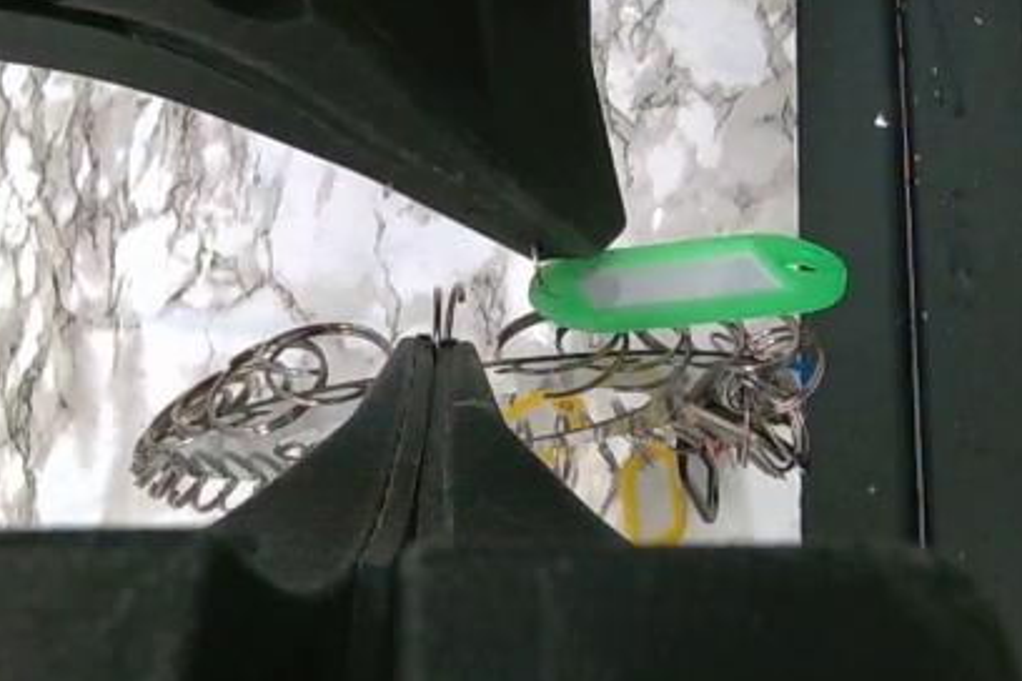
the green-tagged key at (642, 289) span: 5 centimeters
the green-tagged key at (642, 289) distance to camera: 15 centimeters
